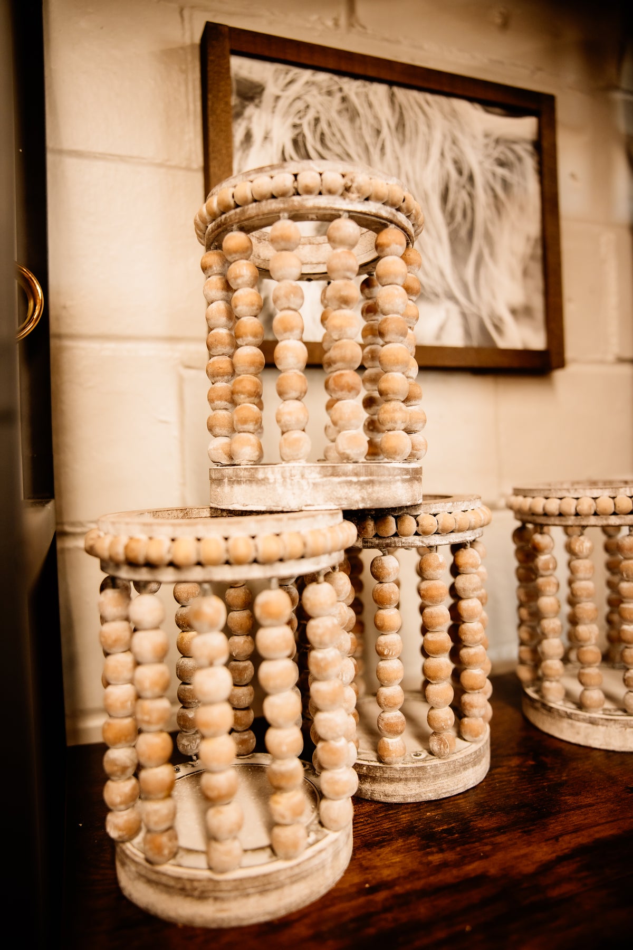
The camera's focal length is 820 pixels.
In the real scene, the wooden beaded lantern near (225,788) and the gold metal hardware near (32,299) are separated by 415 millimetres, point to point.
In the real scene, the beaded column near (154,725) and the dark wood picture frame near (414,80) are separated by 691 millimetres, point to point.
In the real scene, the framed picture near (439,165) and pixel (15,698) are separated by 694 millimetres, point to point.
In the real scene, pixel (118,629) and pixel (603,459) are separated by 692 millimetres, point to point.
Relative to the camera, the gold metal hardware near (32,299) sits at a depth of 666 millimetres.
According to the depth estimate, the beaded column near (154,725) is 502 millimetres from the camera.
